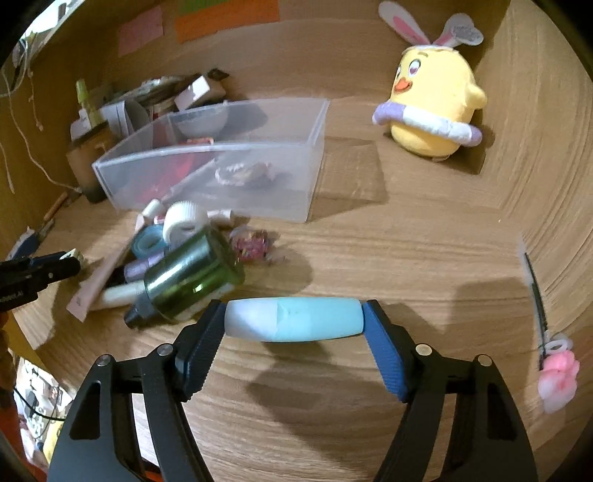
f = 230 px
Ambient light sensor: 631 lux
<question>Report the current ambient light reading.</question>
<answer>The ambient light reading is 631 lux.</answer>
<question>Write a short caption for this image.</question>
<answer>A gripper holds up a pale blue item over a cluttered wooden desk.</answer>
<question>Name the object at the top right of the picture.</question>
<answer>It is a yellow plush chick wearing bunny ears.</answer>
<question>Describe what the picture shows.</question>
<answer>A gripper with black jaws holds a light-blue and white object above a wooden surface, with a clear plastic bin, a green bottle, assorted small items and a plush toy around it.</answer>
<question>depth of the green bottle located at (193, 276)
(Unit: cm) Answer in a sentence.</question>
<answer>I'd estimate 11.4 cm.</answer>
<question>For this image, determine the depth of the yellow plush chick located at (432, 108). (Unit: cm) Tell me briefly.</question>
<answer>Around 19.8 cm.</answer>
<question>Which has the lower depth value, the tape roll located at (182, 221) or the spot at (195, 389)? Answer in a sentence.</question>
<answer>The spot at (195, 389) is nearer.</answer>
